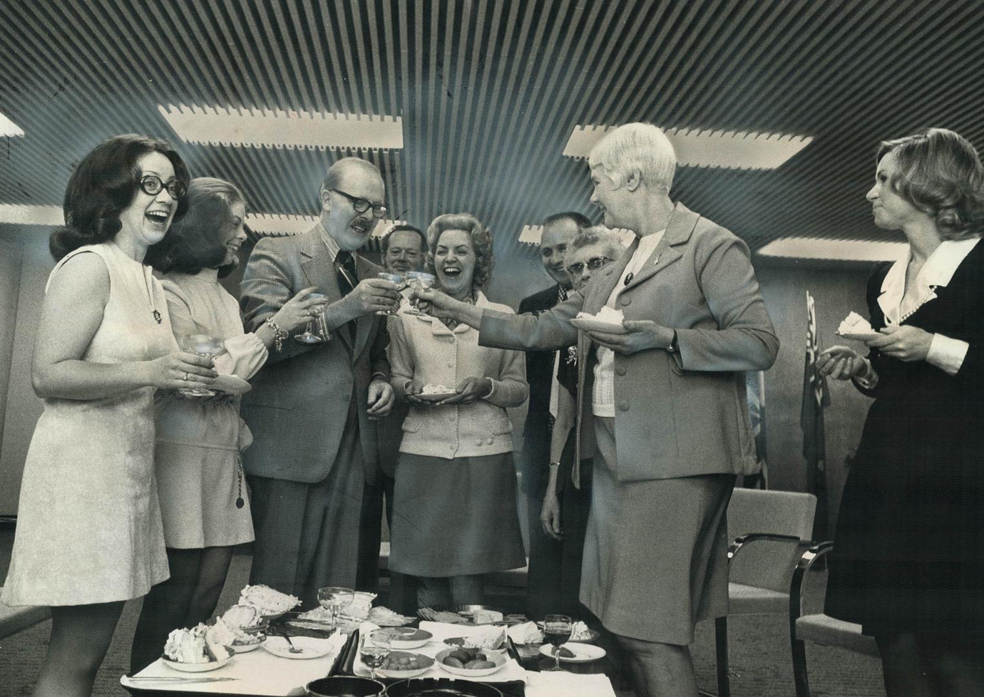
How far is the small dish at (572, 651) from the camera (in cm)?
188.1
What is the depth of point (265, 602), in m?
1.988
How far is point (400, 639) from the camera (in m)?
1.837
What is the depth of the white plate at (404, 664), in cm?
160.7
